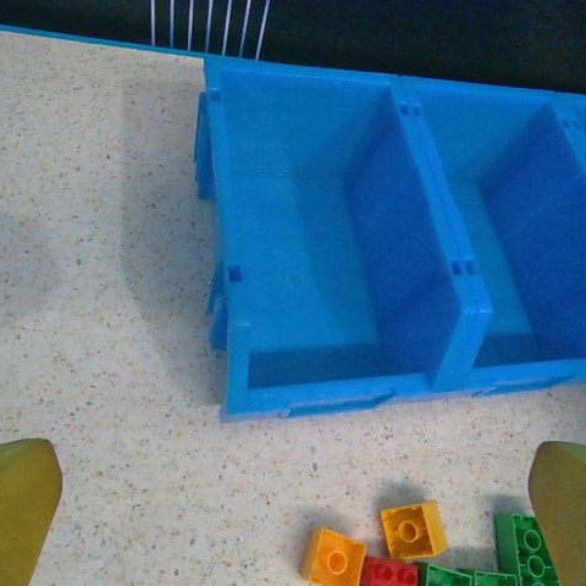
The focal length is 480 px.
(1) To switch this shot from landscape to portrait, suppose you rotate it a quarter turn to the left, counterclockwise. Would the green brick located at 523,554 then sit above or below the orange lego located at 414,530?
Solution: above
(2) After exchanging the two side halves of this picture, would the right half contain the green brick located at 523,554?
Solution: no
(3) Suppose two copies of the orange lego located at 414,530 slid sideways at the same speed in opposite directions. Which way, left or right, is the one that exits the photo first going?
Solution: right
